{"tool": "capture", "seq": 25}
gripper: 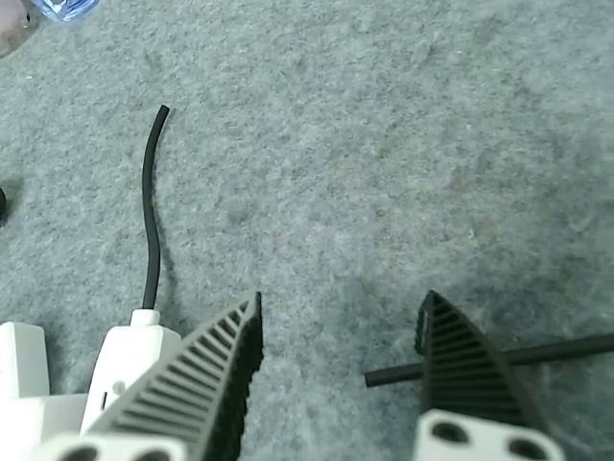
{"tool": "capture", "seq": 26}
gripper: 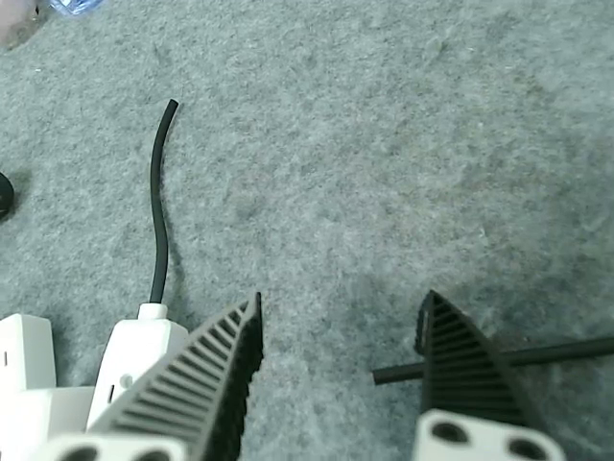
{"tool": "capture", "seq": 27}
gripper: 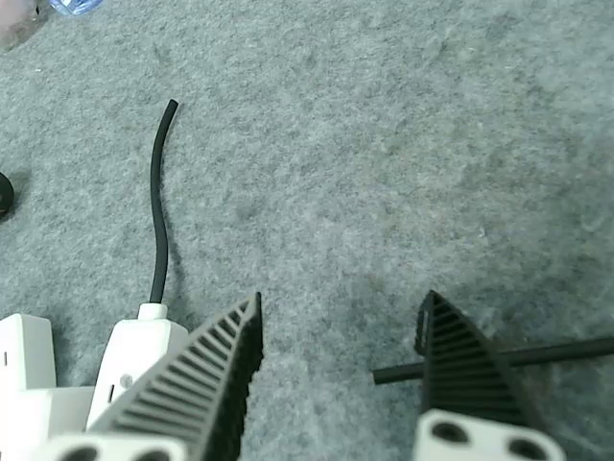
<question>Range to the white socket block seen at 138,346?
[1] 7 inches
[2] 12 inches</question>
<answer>1</answer>
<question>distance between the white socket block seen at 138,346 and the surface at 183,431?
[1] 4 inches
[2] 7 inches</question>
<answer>1</answer>
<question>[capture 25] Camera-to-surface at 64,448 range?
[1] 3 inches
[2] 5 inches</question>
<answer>1</answer>
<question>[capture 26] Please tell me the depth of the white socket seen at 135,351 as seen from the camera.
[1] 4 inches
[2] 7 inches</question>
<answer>2</answer>
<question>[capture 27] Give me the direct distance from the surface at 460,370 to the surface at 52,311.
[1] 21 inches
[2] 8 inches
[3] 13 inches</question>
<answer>2</answer>
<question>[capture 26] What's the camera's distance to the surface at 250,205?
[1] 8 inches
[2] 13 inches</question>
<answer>1</answer>
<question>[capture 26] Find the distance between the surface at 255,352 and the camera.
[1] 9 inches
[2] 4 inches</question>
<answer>2</answer>
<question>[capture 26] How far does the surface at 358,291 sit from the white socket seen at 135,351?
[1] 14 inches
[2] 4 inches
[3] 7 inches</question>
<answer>2</answer>
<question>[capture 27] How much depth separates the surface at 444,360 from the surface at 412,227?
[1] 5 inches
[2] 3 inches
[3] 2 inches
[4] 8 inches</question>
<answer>2</answer>
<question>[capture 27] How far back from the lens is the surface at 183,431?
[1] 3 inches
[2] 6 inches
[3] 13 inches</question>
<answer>1</answer>
